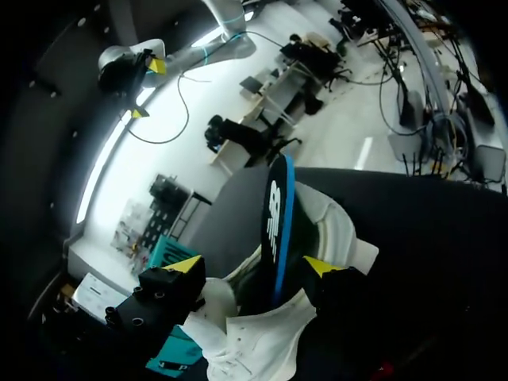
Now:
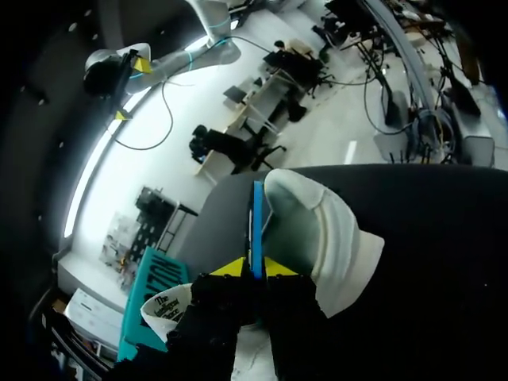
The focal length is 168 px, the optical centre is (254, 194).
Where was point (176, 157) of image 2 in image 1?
[191, 146]
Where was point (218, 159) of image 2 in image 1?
[233, 149]
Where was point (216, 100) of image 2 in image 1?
[232, 90]
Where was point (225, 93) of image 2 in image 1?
[241, 83]
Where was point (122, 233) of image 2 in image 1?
[135, 220]
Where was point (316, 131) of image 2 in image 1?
[332, 125]
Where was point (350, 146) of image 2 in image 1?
[365, 142]
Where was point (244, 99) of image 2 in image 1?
[261, 90]
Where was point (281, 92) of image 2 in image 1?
[298, 84]
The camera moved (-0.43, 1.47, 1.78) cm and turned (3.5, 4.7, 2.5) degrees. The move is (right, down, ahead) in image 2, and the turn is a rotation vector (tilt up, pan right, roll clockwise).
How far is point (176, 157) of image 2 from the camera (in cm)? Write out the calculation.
Match in image 1: (191, 146)
Lens distortion: too large to triangulate
Depth by eye ~ 272.0 cm
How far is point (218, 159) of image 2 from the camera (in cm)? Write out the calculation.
Match in image 1: (233, 149)
Lens distortion: small
With the camera's turn undone = (233, 149) rotated by (-3.5, -4.7, -2.5) degrees = (217, 161)
Disparity in y = 161 - 159 = 2 px, too small to triangulate
Depth by eye ~ 302.6 cm
